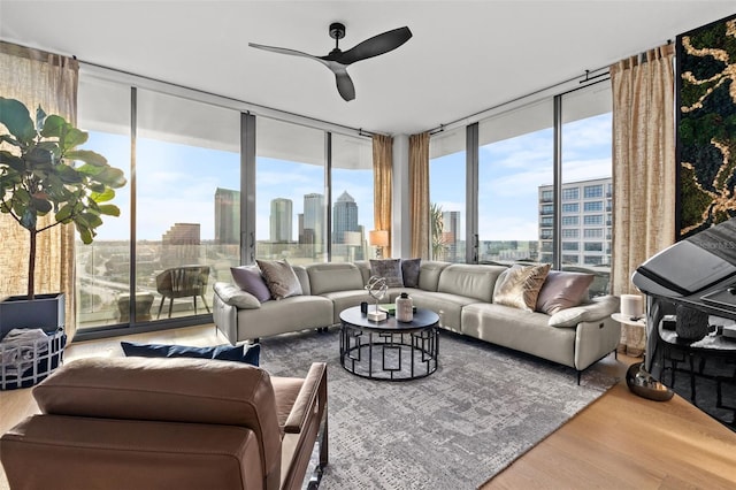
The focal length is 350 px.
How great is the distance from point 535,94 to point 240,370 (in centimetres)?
458

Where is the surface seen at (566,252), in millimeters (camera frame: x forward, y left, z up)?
(4008, -2289, -86)

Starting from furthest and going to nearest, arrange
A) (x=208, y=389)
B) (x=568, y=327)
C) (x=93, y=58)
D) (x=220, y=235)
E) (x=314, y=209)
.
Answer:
(x=314, y=209) → (x=220, y=235) → (x=93, y=58) → (x=568, y=327) → (x=208, y=389)

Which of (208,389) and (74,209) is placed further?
(74,209)

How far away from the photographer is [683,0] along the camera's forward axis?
2506 millimetres

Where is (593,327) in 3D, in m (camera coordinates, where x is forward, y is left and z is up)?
(2.71, -1.76, -0.64)

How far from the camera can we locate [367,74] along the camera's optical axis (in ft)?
12.1

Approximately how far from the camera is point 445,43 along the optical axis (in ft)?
10.2

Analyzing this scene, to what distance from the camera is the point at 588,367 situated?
2.87m

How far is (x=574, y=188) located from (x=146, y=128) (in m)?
4.93

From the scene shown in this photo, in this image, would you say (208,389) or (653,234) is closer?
(208,389)

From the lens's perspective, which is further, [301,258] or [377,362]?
[301,258]

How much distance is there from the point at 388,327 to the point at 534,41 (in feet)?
9.15

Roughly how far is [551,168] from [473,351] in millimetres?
2382

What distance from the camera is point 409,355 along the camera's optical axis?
10.5ft

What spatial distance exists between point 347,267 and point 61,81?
357cm

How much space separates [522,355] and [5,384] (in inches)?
162

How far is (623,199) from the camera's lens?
333 centimetres

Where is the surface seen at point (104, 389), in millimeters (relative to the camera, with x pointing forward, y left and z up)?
(769, 584, -319)

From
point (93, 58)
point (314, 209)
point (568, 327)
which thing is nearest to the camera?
point (568, 327)

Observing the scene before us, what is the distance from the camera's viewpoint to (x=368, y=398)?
2383 millimetres

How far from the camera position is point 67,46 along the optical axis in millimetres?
3199

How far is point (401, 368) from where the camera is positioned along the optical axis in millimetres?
2891
